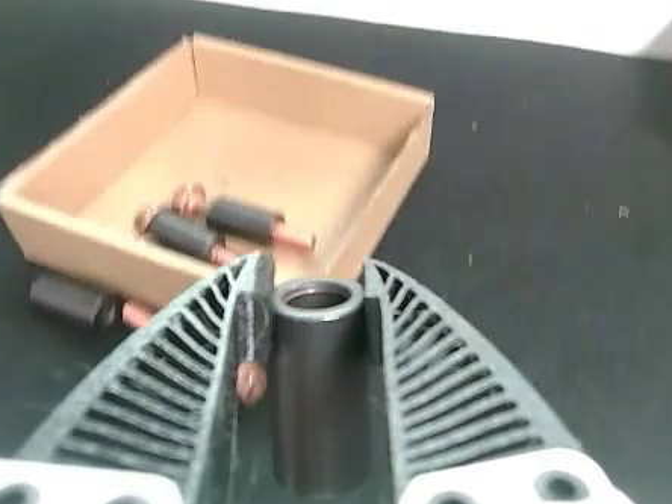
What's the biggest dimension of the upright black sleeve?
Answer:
About 4.1 cm.
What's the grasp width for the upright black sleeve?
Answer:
About 1.8 cm.
